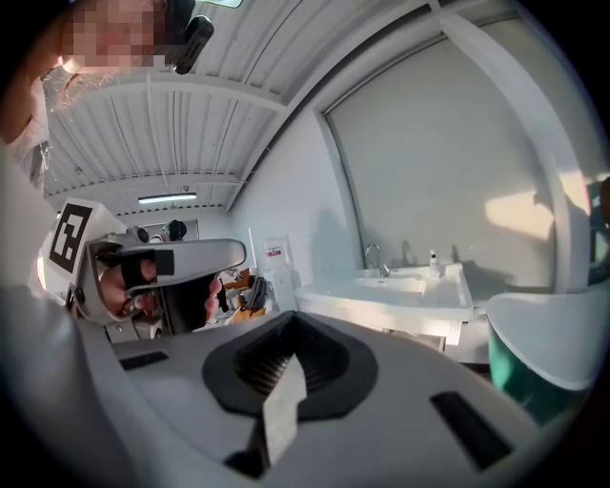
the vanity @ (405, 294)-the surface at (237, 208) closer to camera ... the vanity @ (405, 294)
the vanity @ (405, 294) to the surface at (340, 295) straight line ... 37cm
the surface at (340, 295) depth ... 73cm
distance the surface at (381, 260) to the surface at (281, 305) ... 126cm
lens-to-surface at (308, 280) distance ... 161cm
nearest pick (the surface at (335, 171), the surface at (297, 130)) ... the surface at (335, 171)
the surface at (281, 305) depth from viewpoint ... 164cm
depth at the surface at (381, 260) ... 90cm
